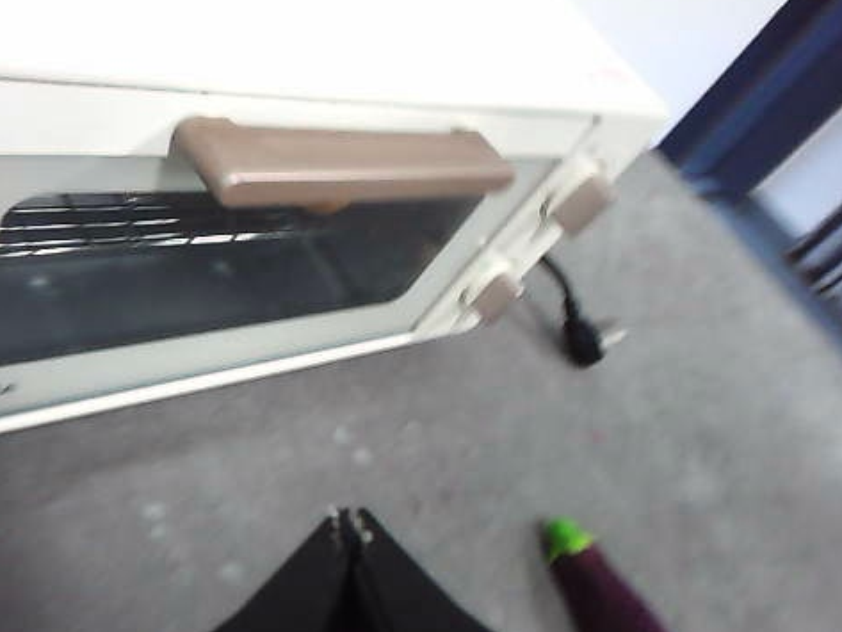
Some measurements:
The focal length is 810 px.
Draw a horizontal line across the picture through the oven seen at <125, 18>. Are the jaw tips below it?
yes
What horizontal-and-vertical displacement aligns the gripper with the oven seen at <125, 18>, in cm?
left 6.3 cm and up 8.4 cm
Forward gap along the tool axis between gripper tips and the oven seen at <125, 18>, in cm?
about 14.1 cm
